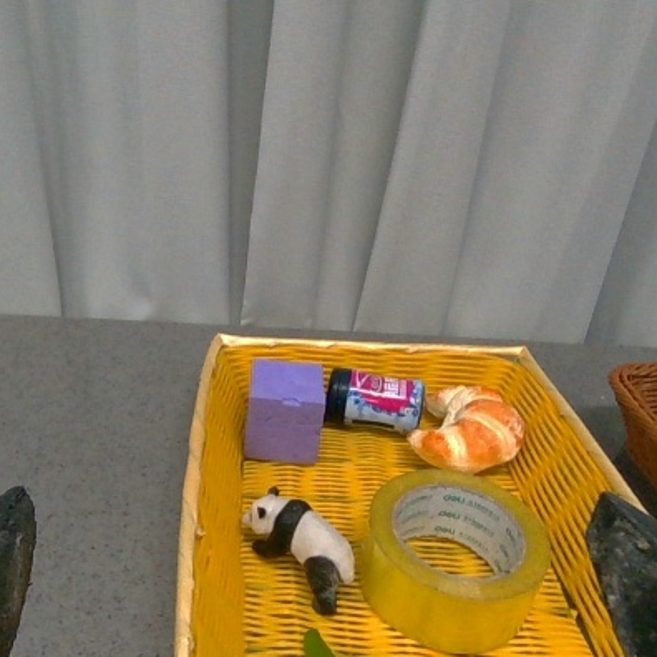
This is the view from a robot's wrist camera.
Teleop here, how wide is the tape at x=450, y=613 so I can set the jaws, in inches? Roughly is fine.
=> Around 4 inches.
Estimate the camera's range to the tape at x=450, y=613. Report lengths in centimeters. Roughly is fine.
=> Around 38 centimeters.
